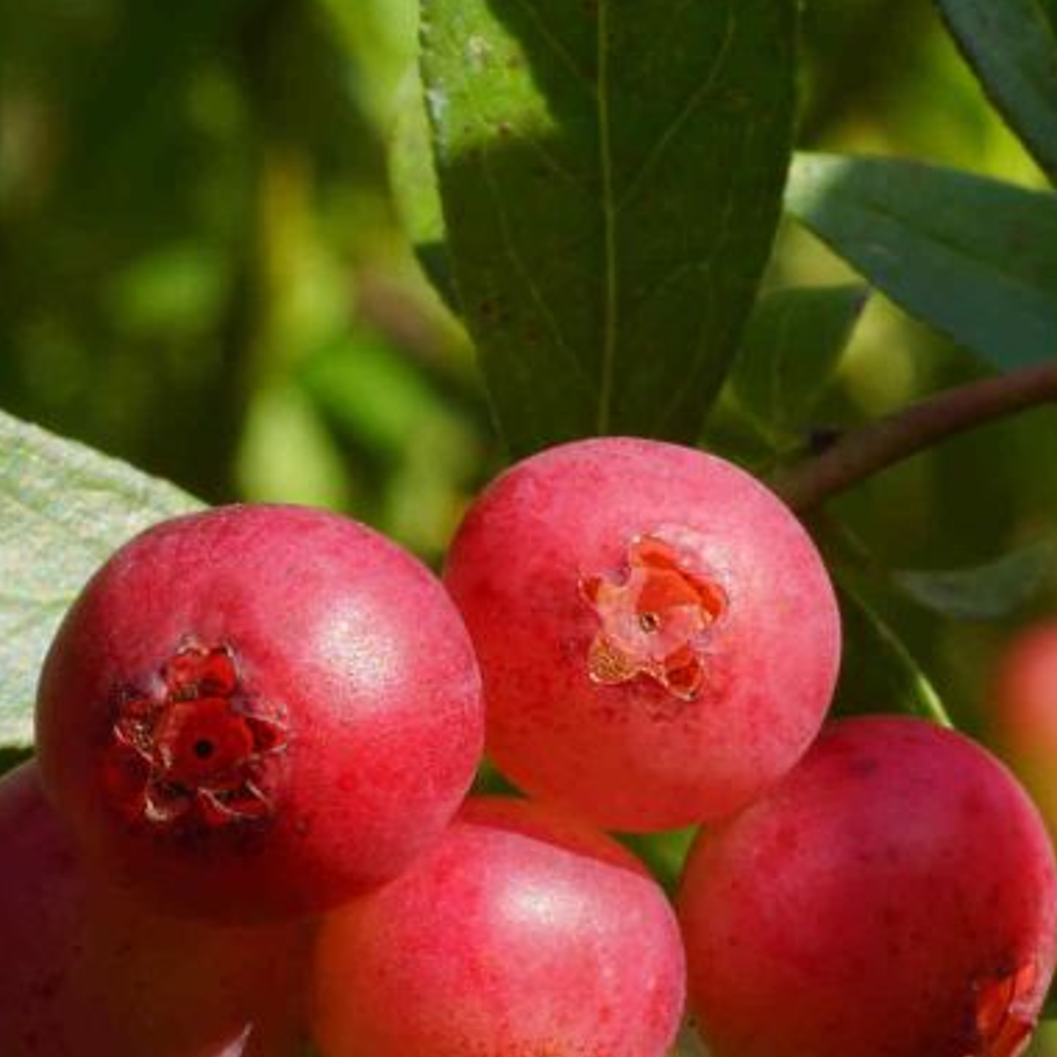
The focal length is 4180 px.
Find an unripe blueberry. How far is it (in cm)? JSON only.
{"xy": [260, 710], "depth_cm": 12.3}
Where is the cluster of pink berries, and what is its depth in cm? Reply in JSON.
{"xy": [440, 905], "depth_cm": 12.9}
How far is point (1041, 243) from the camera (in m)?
0.150
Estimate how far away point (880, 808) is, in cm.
13.2
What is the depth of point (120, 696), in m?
0.122
